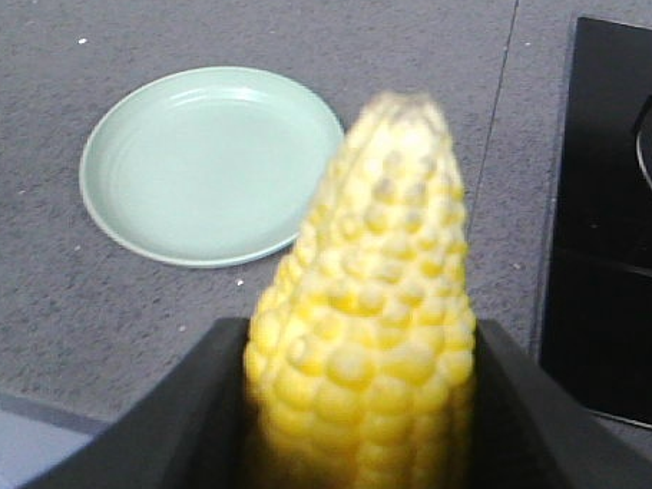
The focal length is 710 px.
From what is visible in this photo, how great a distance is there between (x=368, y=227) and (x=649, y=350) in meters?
0.44

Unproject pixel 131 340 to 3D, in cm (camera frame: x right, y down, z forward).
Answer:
(-12.9, 6.3, 48.5)

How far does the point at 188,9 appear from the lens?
69.0 centimetres

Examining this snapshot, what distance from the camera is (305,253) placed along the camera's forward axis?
10.5cm

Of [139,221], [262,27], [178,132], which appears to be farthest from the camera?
[262,27]

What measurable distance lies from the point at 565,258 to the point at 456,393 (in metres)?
0.45

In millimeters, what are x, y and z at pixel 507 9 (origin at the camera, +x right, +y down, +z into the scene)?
(184, -238, 697)

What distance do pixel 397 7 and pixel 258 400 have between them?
0.66 m

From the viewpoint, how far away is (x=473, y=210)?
0.54 metres

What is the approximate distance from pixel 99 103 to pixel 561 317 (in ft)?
1.36

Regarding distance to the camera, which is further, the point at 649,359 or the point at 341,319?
the point at 649,359

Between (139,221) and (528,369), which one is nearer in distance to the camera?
(528,369)

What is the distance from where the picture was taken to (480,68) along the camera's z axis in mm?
645

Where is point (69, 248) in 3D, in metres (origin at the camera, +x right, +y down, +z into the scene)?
(-0.185, 0.002, 0.527)

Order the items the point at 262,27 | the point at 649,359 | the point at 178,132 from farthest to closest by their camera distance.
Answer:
the point at 262,27
the point at 178,132
the point at 649,359

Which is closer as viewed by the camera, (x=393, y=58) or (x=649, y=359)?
(x=649, y=359)

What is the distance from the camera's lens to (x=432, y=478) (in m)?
0.10

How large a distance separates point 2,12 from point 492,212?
0.50 meters

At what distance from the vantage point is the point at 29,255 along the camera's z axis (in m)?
0.52

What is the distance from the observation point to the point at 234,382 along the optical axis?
101mm

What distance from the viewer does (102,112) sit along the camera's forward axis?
60.6cm

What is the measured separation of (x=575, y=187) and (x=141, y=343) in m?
0.35

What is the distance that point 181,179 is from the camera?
55.6cm
